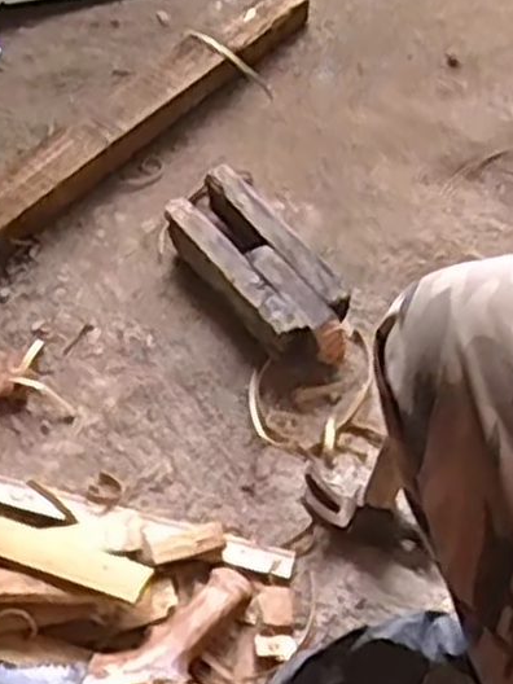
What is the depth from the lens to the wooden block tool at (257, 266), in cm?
99.6
